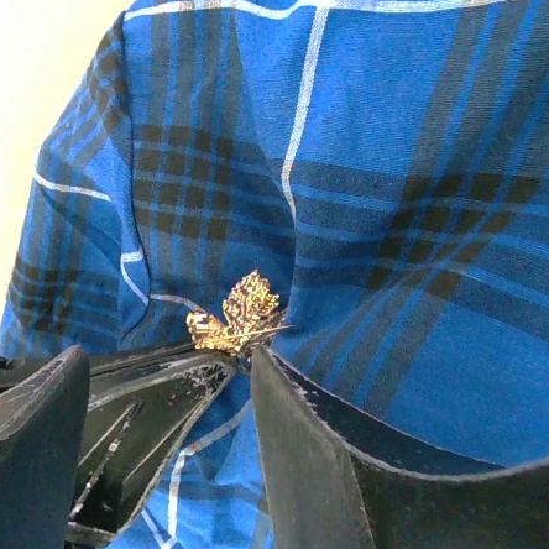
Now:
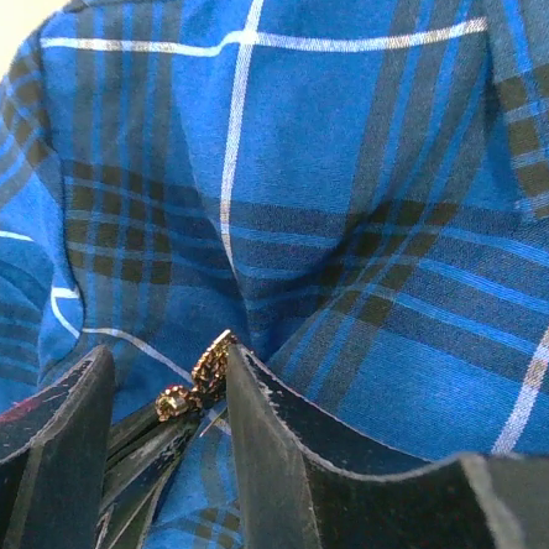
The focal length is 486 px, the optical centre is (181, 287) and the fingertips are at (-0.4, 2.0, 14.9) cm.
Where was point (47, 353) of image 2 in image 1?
[125, 320]
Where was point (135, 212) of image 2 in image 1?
[197, 171]
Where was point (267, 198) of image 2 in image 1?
[330, 158]
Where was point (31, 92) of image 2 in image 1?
[111, 62]
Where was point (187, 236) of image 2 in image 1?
[251, 193]
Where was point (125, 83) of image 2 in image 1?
[199, 42]
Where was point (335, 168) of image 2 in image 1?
[401, 131]
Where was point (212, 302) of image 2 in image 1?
[264, 258]
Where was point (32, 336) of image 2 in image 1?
[116, 305]
